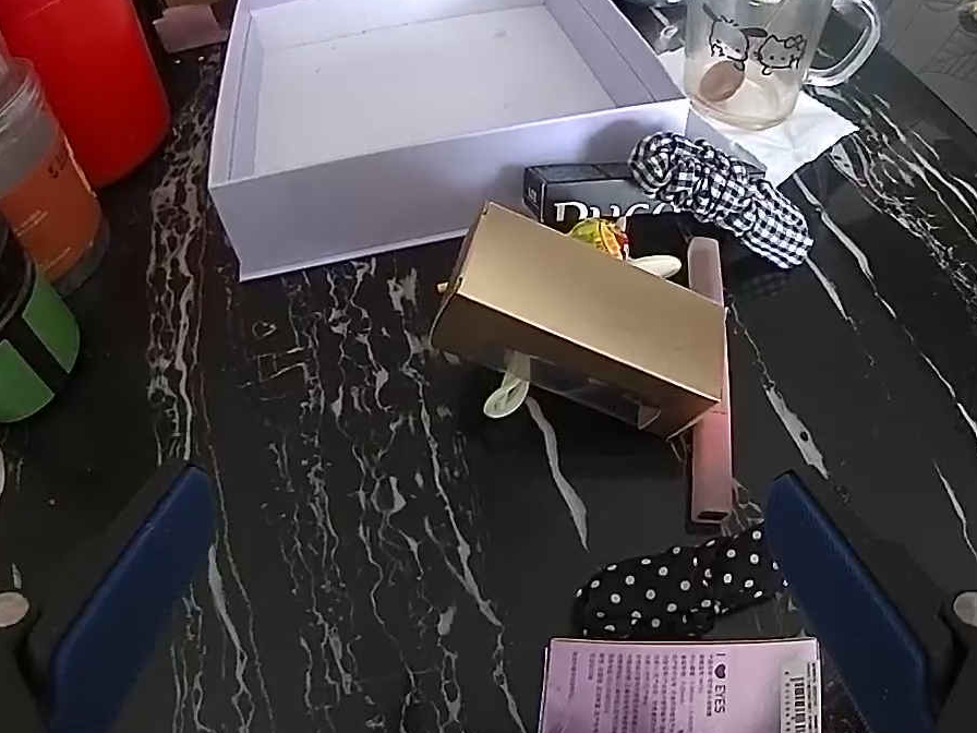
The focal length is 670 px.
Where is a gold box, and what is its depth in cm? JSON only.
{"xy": [580, 336], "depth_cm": 21.4}
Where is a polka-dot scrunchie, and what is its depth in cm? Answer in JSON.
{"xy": [676, 583], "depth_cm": 18.6}
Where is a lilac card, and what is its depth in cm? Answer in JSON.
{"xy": [676, 712], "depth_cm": 16.2}
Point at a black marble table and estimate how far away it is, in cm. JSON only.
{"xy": [322, 516], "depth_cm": 23.1}
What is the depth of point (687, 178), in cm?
26.5
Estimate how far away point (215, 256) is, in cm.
32.0
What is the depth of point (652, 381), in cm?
21.7
